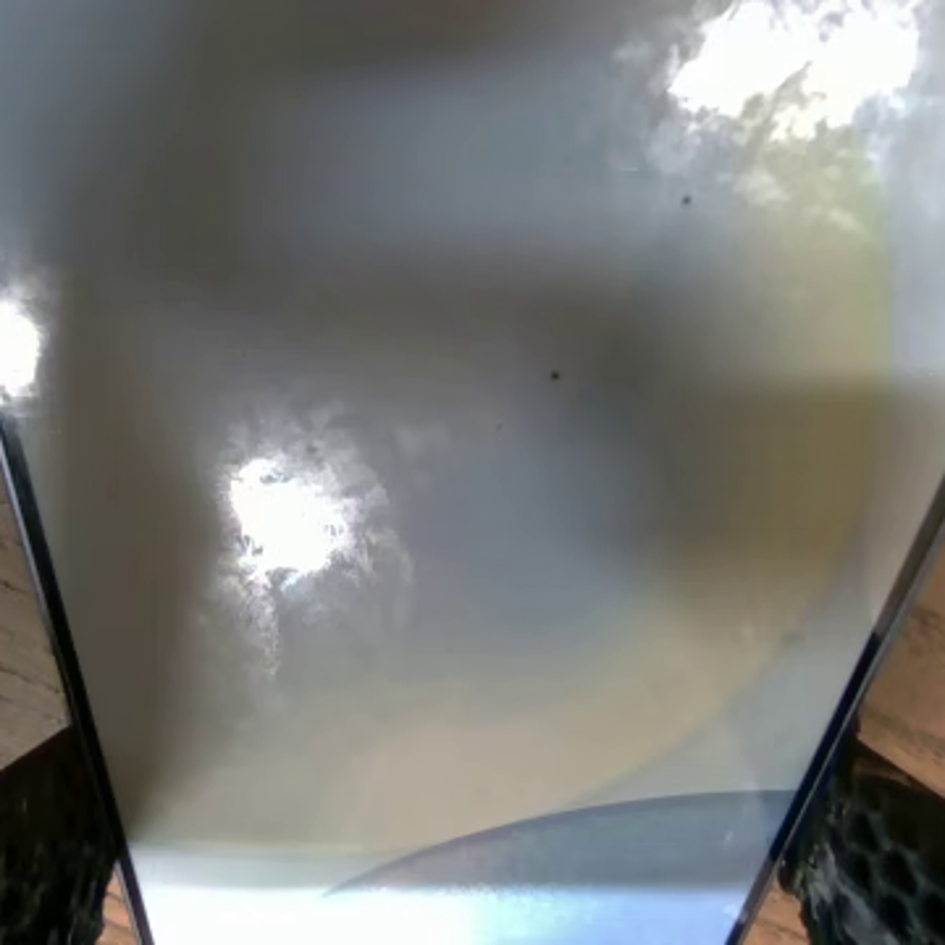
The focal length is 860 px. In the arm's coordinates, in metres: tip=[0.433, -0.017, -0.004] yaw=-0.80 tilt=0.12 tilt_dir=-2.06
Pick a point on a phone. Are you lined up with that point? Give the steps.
Phone: at (507, 305)
Spot straight below the gripper: (463, 769)
Gap right in the picture ~ 0.003 m
Gap up in the picture ~ 0.055 m
Picture right, in the arm's axes = (cos(yaw), sin(yaw)) = (cos(-0.80), sin(-0.80)) = (0.697, -0.717)
Picture up, in the arm's axes = (-sin(yaw), cos(yaw)) = (0.717, 0.697)
Move = gap right * picture right + gap up * picture up = 0.003 * (0.697, -0.717) + 0.055 * (0.717, 0.697) = (0.042, 0.036) m
Goal = tip + move = (0.433, -0.017) + (0.042, 0.036) = (0.475, 0.019) m
Distance to move = sqrt(0.042**2 + 0.036**2) = 0.055 m
Lined up (within 0.02 m)? 0.055 >= 0.02, so no
